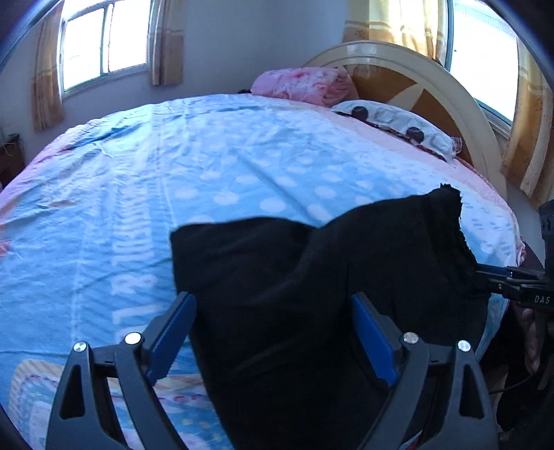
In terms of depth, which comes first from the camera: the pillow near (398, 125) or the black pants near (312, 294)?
black pants
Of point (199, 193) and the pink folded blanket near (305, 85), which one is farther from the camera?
pink folded blanket near (305, 85)
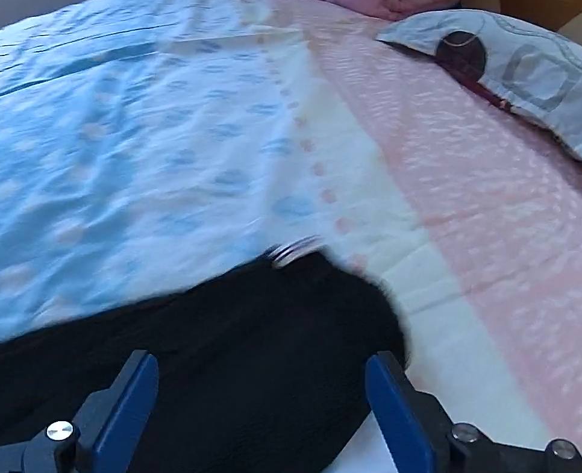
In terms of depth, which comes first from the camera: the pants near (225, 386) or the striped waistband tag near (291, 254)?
pants
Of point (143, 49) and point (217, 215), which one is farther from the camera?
point (143, 49)
